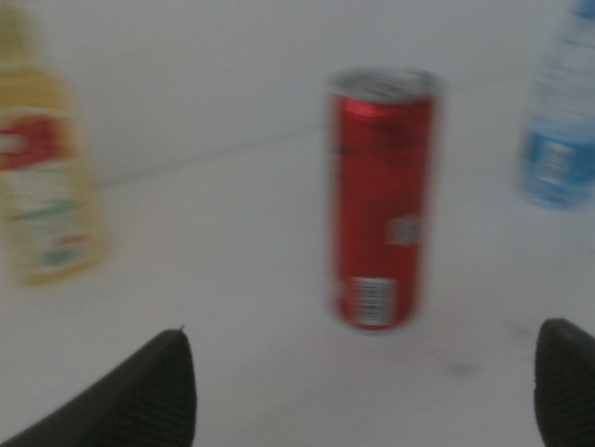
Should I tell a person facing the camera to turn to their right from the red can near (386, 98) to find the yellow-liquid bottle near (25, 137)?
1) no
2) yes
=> 2) yes
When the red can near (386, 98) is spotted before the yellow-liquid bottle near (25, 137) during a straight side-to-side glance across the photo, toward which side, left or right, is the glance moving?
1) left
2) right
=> 1) left
